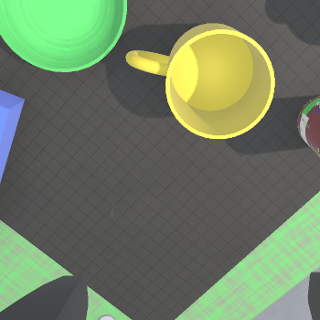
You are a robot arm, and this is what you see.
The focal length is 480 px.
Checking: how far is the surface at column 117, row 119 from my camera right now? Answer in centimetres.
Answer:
49.0 centimetres
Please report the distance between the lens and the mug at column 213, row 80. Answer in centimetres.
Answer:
47.0 centimetres
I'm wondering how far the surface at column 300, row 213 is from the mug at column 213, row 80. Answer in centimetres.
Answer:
17.6 centimetres
